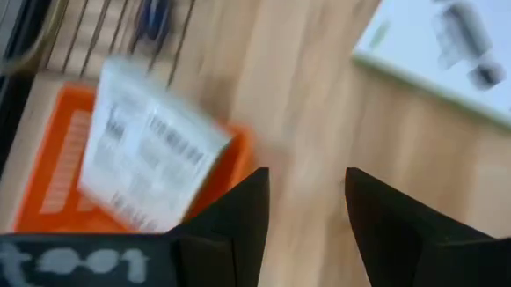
How much should the claw move across and up or down to aim at the packet at (470, 40)?
Options: right: 4.1 in; down: 1.9 in | left: 4.1 in; down: 1.9 in | left: 4.1 in; up: 1.9 in | right: 4.1 in; up: 1.9 in
=> right: 4.1 in; up: 1.9 in
What's the camera depth reading for the small orange basket at (62, 177)?
Options: 3.8 in | 8.1 in
=> 8.1 in
In gripper-forward terms, how far away is the packet at (470, 40) from the tips?
Options: 0.9 in | 3.3 in | 1.8 in
=> 3.3 in
For alignment with the small orange basket at (62, 177), is a left correction of the hand required?
Options: Yes | No
=> Yes
